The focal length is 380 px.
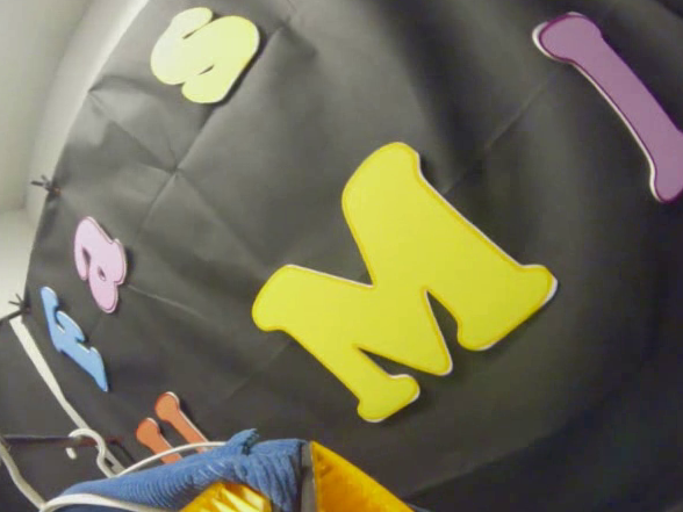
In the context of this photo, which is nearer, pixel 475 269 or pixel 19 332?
pixel 475 269

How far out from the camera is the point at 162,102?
0.605 m

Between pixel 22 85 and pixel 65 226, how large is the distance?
1438 mm

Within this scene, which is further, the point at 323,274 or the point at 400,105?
the point at 323,274

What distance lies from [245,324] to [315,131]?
34.7cm

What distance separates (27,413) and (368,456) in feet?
3.279

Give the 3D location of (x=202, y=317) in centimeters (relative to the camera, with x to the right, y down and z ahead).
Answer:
(-23.7, 11.8, 59.9)

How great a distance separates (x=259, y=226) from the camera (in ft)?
1.777

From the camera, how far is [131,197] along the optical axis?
66.3 cm

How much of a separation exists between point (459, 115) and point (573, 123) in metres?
0.142

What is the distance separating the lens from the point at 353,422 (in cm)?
50.7

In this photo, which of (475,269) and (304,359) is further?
(304,359)

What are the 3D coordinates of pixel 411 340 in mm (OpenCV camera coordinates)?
(92, 120, 460)

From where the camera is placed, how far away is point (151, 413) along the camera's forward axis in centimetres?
70.0

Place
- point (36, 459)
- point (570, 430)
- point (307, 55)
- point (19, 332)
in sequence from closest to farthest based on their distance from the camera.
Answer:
point (570, 430) → point (307, 55) → point (36, 459) → point (19, 332)

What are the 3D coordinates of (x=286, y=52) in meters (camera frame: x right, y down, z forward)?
(-0.071, -0.363, 0.497)

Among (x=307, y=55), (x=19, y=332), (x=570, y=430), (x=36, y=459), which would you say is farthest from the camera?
(x=19, y=332)

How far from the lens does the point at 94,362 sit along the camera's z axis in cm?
76.1

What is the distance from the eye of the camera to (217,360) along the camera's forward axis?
59.6cm

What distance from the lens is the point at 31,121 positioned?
1435 mm

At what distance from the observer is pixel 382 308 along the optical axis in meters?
0.470

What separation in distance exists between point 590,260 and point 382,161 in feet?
0.935

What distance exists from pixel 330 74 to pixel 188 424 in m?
0.772
